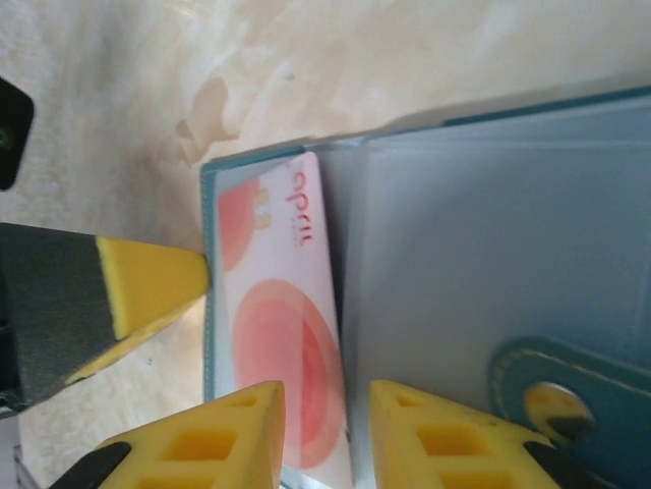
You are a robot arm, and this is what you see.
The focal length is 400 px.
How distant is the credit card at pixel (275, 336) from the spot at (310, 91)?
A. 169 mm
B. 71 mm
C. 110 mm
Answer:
B. 71 mm
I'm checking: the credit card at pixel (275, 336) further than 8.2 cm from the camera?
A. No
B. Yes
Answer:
B. Yes
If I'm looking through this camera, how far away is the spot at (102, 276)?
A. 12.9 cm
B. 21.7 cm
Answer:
A. 12.9 cm
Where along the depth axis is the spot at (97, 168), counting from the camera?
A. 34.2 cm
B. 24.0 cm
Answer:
B. 24.0 cm
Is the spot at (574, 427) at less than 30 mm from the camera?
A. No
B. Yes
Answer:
A. No
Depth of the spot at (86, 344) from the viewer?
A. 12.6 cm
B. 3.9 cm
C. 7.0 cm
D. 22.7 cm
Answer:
A. 12.6 cm
